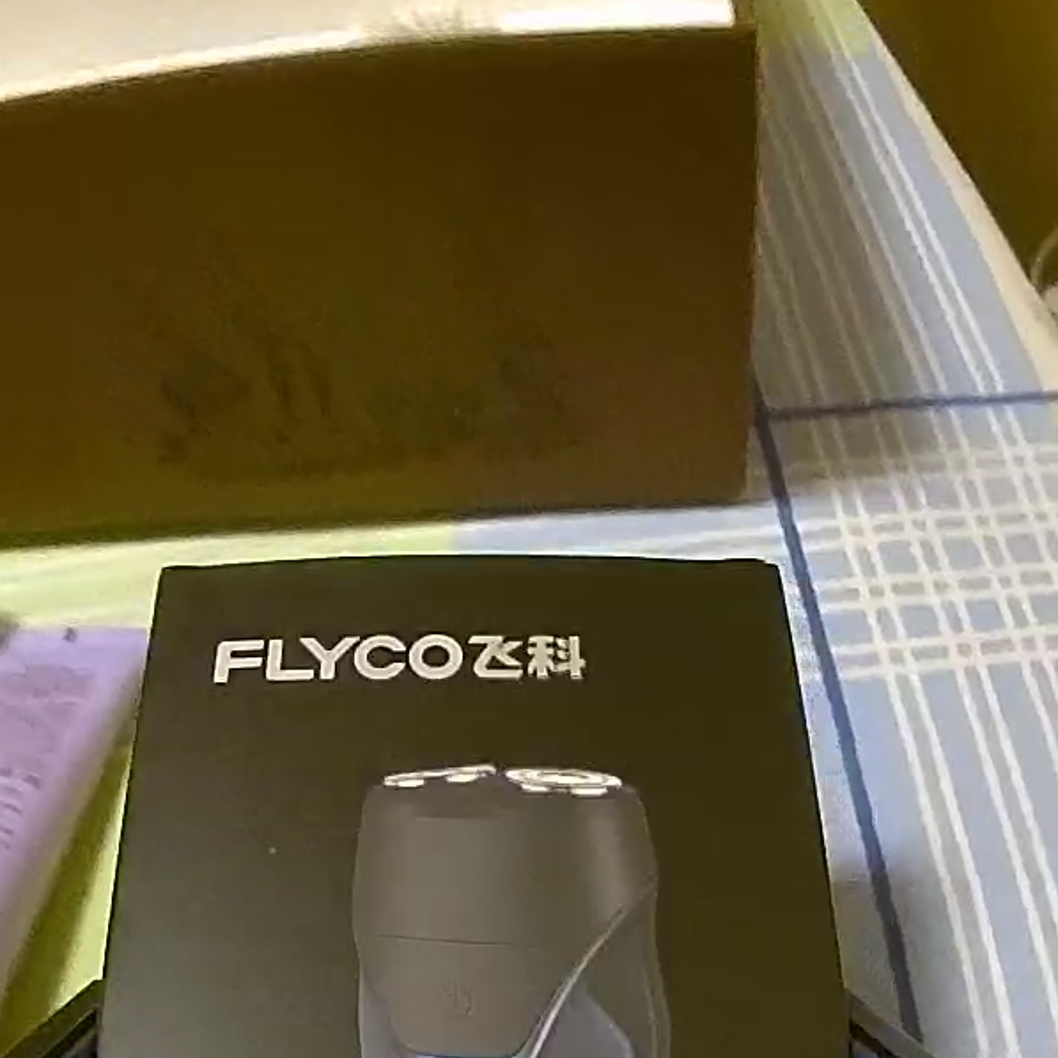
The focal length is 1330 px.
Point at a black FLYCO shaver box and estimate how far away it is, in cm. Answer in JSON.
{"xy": [477, 1012], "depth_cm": 11.6}
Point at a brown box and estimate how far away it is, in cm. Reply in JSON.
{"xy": [272, 132], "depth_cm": 21.8}
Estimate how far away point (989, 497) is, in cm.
28.6
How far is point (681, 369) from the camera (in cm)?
26.0
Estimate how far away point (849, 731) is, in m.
0.256
